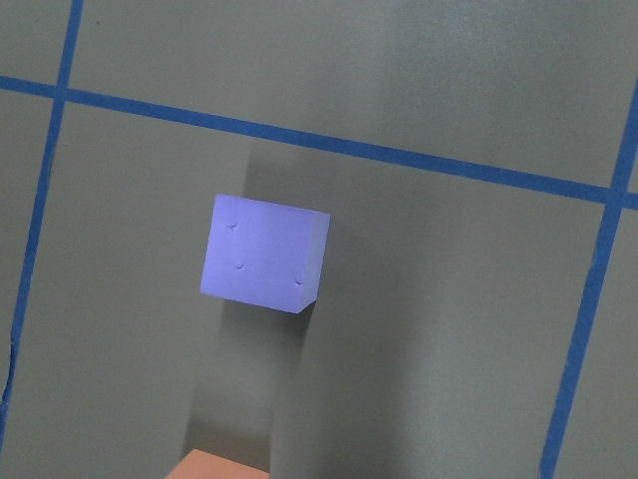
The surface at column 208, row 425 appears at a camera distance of 0.34m.
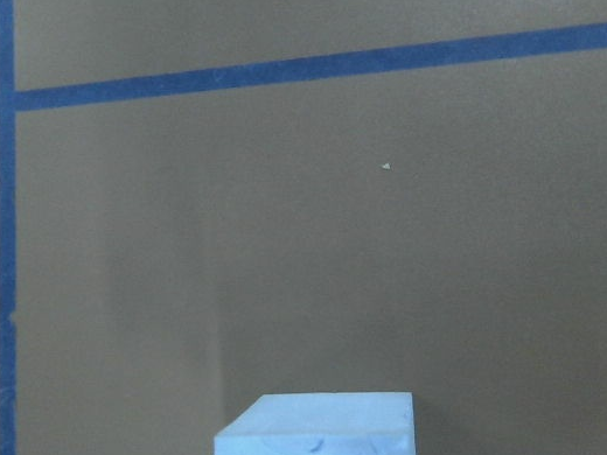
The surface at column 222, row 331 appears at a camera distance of 0.23m.
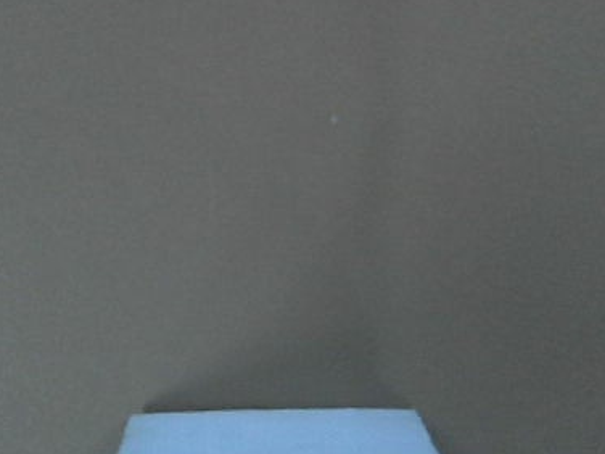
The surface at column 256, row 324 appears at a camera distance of 0.17m.
